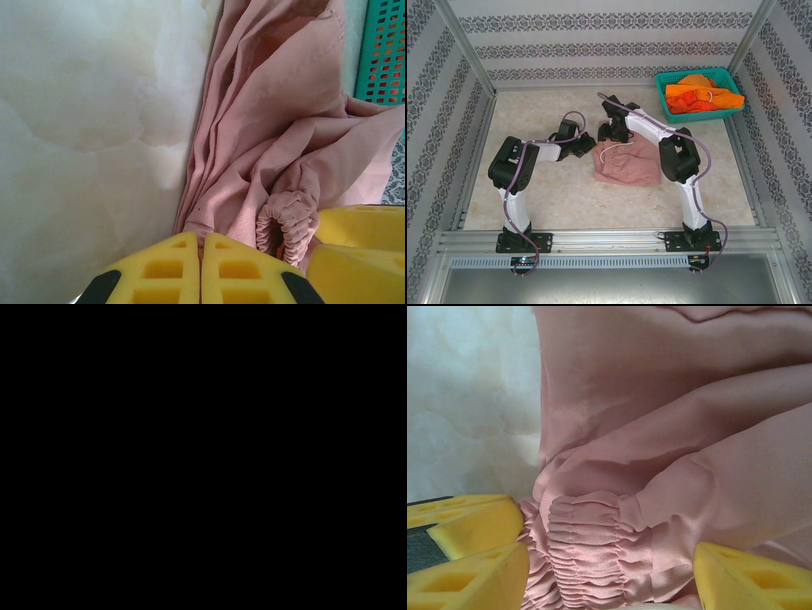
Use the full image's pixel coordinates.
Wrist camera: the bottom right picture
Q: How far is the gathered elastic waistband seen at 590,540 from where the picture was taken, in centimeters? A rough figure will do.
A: 10
